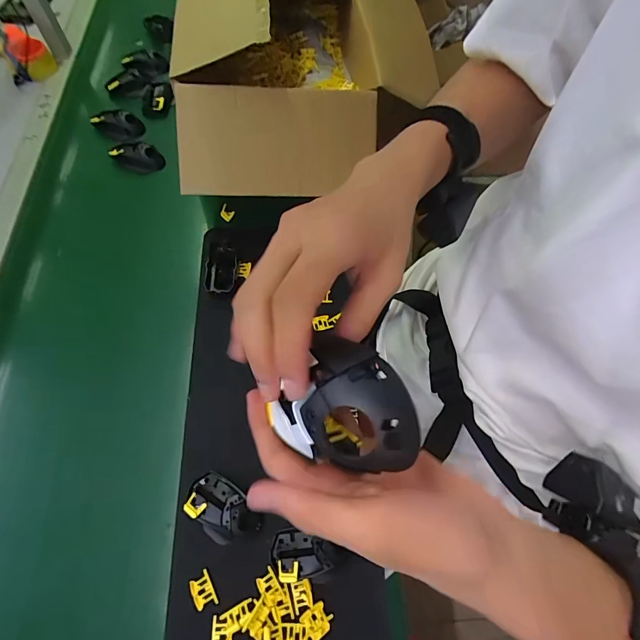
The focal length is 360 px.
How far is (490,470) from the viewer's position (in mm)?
321

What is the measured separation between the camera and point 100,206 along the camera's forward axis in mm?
847

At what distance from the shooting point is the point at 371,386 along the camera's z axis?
0.170 metres

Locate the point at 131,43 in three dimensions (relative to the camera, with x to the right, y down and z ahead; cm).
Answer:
(-51.4, -75.2, 99.3)

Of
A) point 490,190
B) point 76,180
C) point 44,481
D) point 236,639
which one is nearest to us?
point 490,190

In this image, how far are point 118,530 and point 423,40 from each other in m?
1.209

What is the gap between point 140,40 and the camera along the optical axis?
97.7cm

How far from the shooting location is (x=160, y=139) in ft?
2.995

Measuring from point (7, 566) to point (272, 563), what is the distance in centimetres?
42.3

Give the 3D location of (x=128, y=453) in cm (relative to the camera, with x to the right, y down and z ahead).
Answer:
(-36.2, 25.2, 69.1)

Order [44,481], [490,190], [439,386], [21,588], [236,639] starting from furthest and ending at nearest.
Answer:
1. [44,481]
2. [21,588]
3. [236,639]
4. [490,190]
5. [439,386]

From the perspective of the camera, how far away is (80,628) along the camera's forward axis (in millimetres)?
556

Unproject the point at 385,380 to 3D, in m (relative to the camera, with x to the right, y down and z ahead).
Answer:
(0.031, 0.029, 0.174)

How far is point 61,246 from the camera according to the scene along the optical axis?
0.837 metres

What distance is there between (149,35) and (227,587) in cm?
124.9

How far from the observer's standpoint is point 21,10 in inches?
37.43

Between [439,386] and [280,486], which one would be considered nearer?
[280,486]

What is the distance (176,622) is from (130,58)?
1.219 meters

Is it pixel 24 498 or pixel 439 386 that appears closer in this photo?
pixel 439 386

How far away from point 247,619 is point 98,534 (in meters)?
0.323

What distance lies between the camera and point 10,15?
99.3 centimetres

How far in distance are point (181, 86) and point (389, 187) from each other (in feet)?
1.731

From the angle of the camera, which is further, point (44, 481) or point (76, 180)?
point (76, 180)
